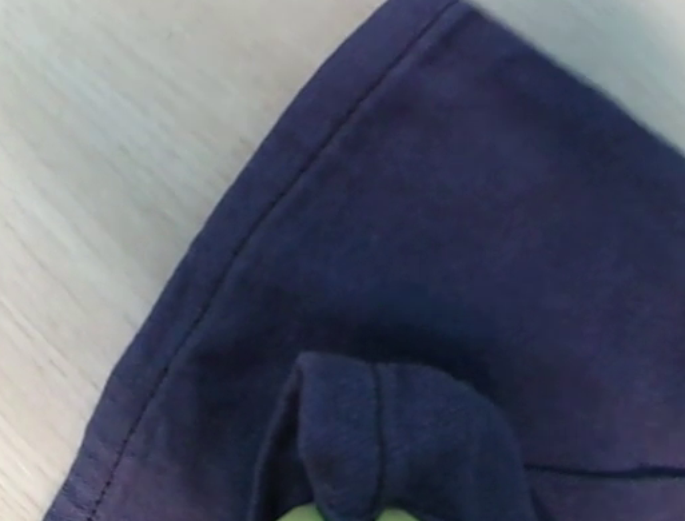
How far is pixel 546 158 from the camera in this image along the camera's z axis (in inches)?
5.22

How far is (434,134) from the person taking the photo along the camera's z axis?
0.439ft

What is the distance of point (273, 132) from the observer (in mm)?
135

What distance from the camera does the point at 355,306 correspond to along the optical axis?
0.132m

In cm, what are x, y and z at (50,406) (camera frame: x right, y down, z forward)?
(-8.1, 4.0, 13.6)

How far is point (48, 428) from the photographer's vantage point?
136 millimetres

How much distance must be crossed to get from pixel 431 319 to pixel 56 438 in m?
0.107

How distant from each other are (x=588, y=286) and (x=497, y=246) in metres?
0.026

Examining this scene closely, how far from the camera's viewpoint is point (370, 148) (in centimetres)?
13.4

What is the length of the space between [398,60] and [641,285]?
0.085 metres

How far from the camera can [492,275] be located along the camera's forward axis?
0.131 meters

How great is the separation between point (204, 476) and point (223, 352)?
0.107 ft

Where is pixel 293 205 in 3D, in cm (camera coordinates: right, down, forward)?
(-1.2, -1.3, 13.4)

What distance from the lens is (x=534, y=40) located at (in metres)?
0.137

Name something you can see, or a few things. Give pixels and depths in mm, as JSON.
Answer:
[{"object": "trousers", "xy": [549, 254], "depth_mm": 131}]
